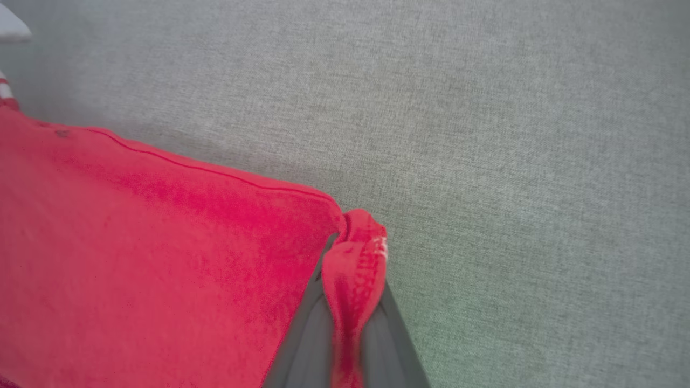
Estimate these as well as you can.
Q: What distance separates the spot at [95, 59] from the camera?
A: Depth: 0.185 metres.
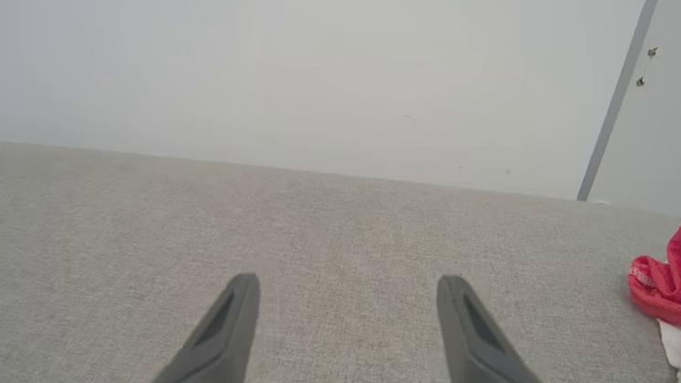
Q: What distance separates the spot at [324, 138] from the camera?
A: Depth: 0.644 metres.
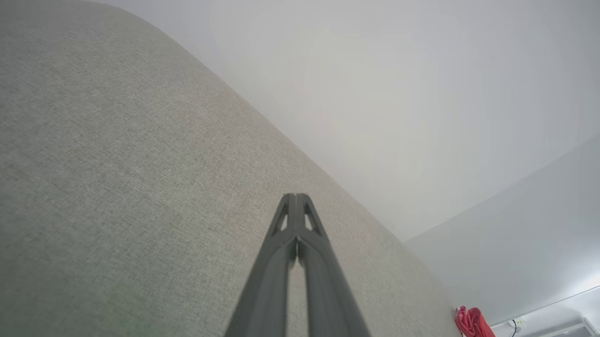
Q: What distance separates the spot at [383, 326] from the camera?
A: Depth: 0.266 metres.
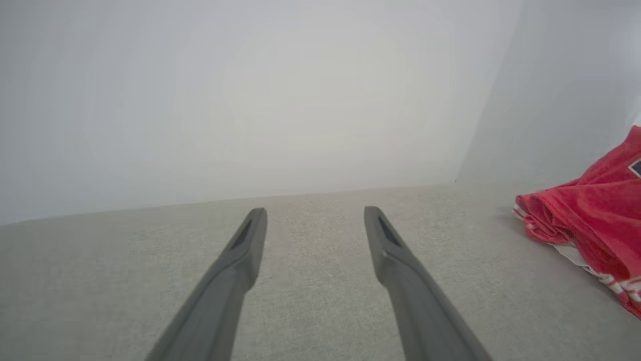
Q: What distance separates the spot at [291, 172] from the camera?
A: Depth: 0.561 metres.
